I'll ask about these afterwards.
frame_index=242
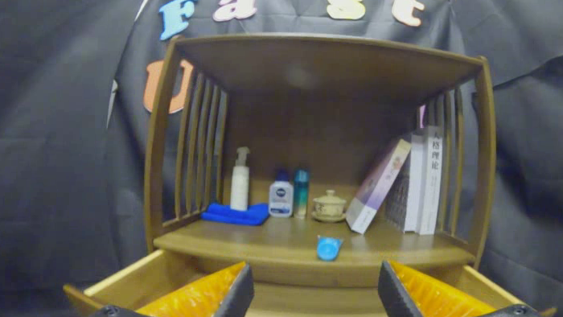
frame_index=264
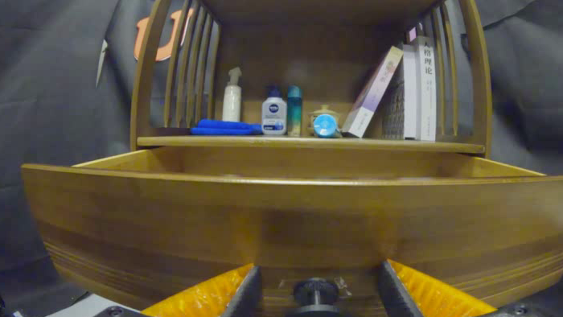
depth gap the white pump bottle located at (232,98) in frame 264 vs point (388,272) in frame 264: 51.1 centimetres
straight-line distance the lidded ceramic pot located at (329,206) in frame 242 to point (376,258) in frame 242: 25.4 centimetres
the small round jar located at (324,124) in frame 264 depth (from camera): 33.7 centimetres
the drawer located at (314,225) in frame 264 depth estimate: 13.4 centimetres
